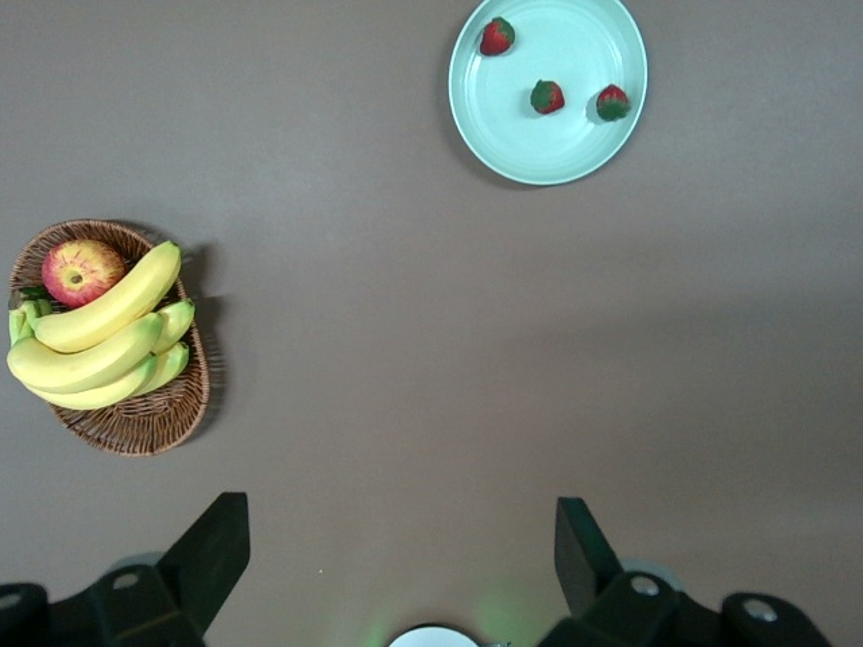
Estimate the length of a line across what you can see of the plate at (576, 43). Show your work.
Physical span ≈ 19.7 cm
Edges: (449, 92), (645, 92)
Span in the image = 645 - 449 = 196 px
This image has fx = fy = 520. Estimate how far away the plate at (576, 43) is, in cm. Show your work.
Depth = focal length * physical span / span in the image = 520 * 19.7 / 196 = 52.3 cm
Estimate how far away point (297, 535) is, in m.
0.68
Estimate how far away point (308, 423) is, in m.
0.64
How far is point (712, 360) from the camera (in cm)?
60.5
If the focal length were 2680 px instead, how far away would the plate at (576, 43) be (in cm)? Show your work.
Depth = focal length * physical span / span in the image = 2680 * 19.7 / 196 = 269.4 cm
